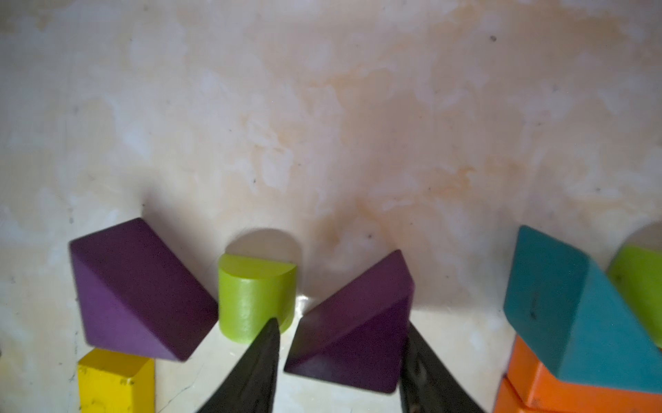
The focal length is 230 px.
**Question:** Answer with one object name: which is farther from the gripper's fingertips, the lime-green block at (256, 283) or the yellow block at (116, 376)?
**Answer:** The yellow block.

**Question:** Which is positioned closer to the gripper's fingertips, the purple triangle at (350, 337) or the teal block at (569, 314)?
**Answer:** The purple triangle.

